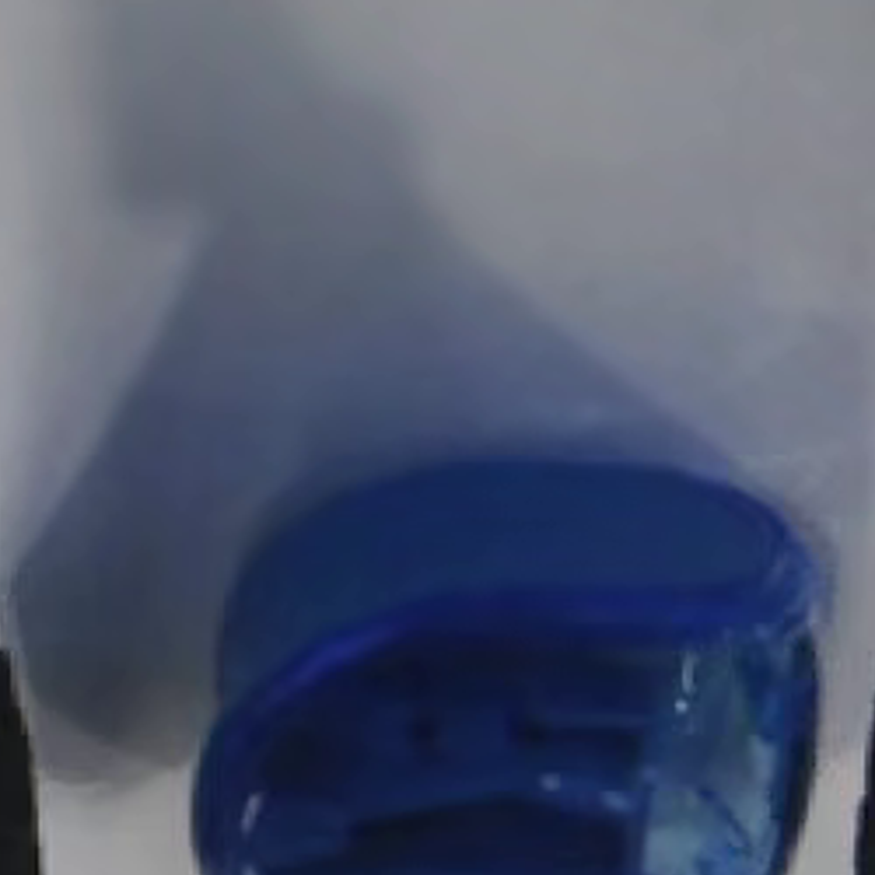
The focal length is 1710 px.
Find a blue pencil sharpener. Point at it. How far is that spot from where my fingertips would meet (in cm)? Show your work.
Where the fingertips would meet: pixel (438, 692), depth: about 12.1 cm
Blue pencil sharpener: pixel (505, 768), depth: about 10.7 cm
Forward = object depth - fingertip depth = 10.7 - 12.1 = -1.4 cm
Right of the fingertips: about 0.4 cm
Down from the fingertips: about 0.2 cm
Straight-line distance = sqrt(forward^2 + right^2 + down^2) = sqrt((-1.4)^2 + 0.4^2 + 0.2^2) = 1.5 cm
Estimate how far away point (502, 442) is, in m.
0.115
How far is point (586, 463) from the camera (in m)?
0.113
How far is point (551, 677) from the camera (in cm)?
10.4
